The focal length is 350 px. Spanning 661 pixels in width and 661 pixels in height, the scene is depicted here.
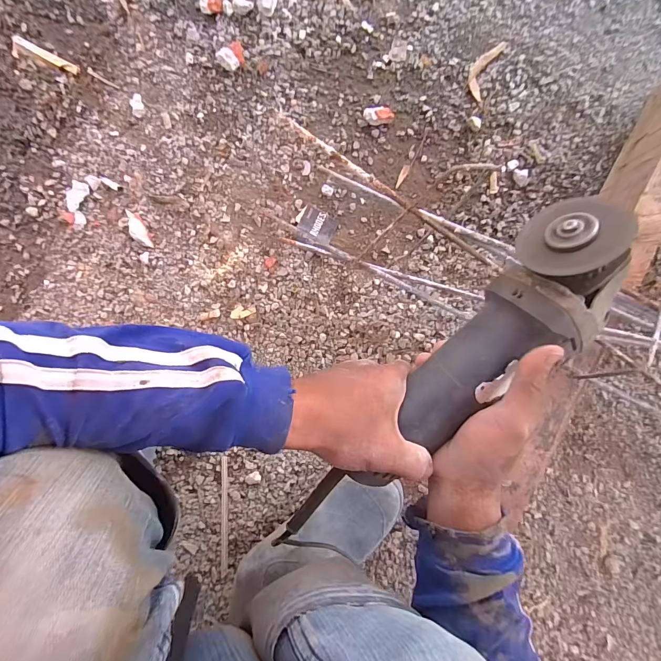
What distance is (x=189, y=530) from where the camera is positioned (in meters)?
0.519

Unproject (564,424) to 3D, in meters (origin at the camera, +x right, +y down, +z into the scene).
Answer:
(0.285, 0.115, 0.428)

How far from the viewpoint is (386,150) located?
533 mm

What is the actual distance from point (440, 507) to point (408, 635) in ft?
0.299

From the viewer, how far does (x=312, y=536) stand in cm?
45.8

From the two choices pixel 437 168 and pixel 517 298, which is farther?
pixel 437 168

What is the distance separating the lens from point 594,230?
0.229m

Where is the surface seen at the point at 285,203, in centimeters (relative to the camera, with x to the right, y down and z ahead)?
(-6.9, -19.3, 52.9)

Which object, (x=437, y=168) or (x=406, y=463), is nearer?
(x=406, y=463)

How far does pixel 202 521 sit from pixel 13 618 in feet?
1.490

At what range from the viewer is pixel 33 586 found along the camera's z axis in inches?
4.93

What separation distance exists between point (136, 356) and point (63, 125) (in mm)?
551

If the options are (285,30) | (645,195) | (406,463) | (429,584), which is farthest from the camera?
(285,30)

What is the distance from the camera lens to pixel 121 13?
53.4 centimetres

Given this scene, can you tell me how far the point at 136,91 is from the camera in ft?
1.751

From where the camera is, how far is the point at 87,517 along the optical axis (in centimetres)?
15.2

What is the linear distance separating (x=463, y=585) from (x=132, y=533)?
22.9cm

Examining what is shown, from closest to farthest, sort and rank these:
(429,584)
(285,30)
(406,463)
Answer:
(406,463)
(429,584)
(285,30)

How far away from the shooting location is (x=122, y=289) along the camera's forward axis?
52.7cm

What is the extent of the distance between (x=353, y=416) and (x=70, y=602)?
0.541 ft

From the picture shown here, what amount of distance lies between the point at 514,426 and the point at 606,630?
57.2cm

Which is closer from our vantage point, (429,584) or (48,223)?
(429,584)

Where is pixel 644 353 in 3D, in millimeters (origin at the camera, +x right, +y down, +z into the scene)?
(463, 34, 515)
